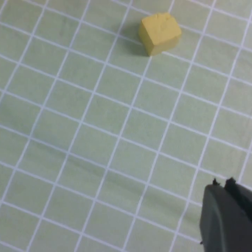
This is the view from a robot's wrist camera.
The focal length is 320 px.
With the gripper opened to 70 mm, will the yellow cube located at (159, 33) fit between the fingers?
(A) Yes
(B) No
(A)
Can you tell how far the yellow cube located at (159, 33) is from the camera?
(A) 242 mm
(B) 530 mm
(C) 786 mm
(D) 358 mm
(D)
